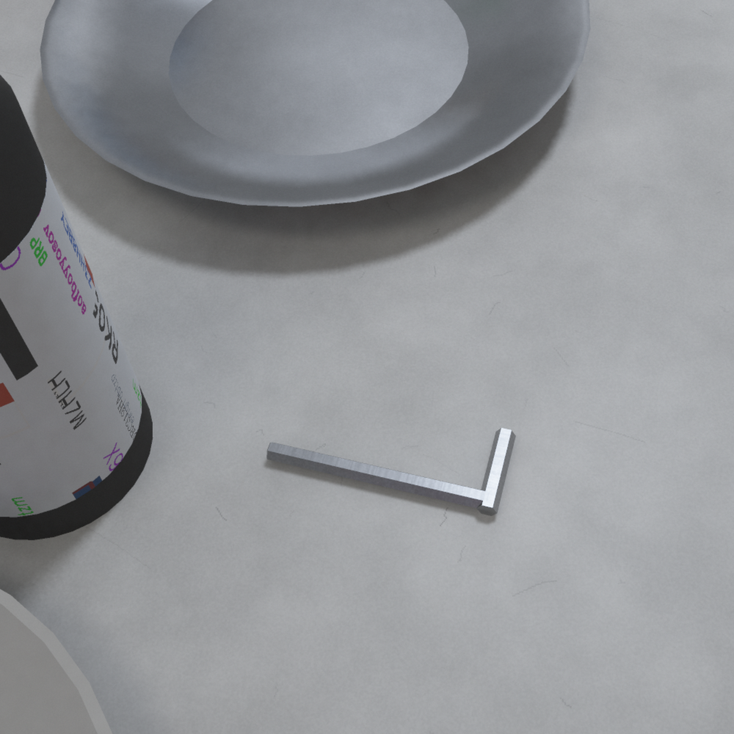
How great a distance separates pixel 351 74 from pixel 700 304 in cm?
16.7

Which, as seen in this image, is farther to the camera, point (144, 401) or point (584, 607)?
point (144, 401)

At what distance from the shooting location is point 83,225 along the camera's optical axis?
36.1cm

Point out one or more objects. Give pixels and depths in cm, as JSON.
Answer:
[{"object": "hex key", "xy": [409, 481], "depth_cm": 28.6}]

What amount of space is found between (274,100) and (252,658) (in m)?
0.22

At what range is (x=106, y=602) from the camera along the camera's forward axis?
0.28 meters

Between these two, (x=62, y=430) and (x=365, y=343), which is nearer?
(x=62, y=430)

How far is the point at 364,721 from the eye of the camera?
0.25 m

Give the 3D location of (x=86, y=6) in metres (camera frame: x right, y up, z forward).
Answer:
(-0.116, 0.149, 0.407)

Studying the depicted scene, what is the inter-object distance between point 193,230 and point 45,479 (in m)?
0.12

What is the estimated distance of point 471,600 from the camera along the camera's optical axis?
0.886 feet

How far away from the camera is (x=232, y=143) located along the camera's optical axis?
376mm

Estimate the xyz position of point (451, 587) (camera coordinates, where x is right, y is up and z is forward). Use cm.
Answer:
(2.3, -6.1, 27.3)

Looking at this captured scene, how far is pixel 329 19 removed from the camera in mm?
418

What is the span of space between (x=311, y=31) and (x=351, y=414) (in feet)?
0.62

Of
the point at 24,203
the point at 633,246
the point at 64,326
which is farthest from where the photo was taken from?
the point at 633,246

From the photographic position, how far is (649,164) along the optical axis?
364mm

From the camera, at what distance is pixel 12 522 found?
0.914ft
